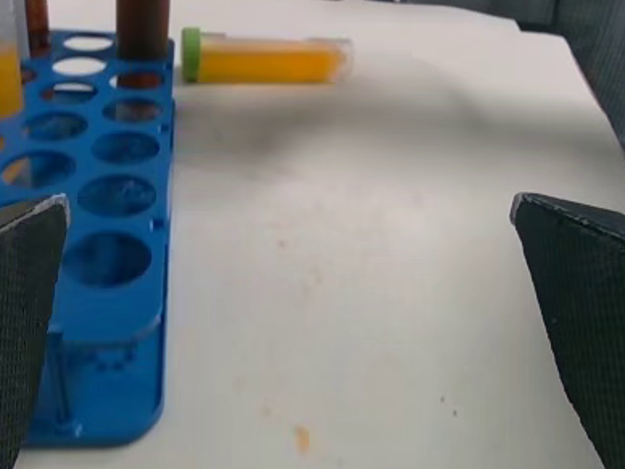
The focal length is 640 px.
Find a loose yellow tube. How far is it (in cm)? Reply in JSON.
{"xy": [264, 62], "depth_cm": 43.1}
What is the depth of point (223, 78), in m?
0.429
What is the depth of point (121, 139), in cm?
27.6
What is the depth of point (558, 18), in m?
0.777
